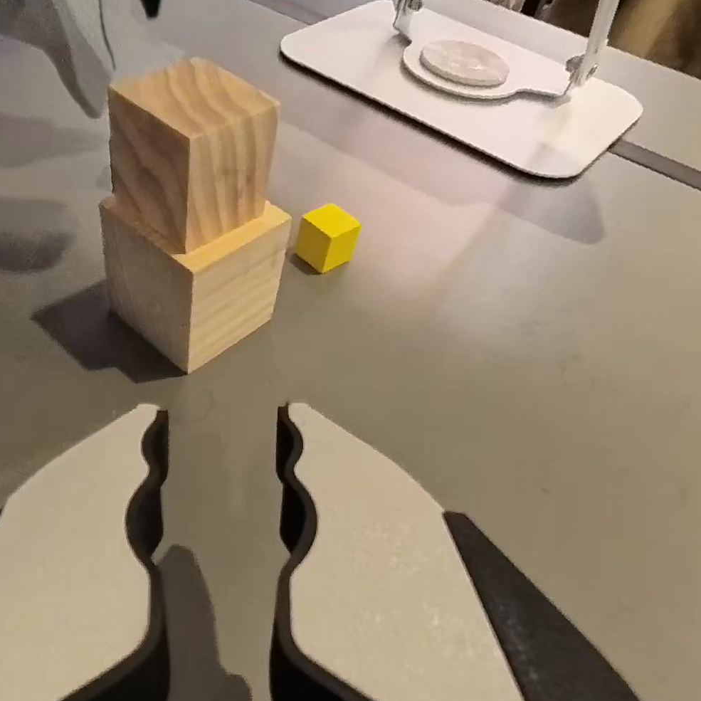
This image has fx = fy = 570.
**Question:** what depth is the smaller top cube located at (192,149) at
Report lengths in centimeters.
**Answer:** Depth: 17.3cm.

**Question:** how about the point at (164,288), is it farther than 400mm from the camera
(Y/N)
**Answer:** N

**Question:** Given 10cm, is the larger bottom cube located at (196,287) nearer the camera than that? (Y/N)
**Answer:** N

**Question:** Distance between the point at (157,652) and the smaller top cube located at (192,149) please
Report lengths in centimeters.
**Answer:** Somewhere around 14.6cm.

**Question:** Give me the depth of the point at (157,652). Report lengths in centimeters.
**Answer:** It's roughly 6.3cm from the lens.

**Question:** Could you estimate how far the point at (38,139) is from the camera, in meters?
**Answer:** 0.312m from the camera.

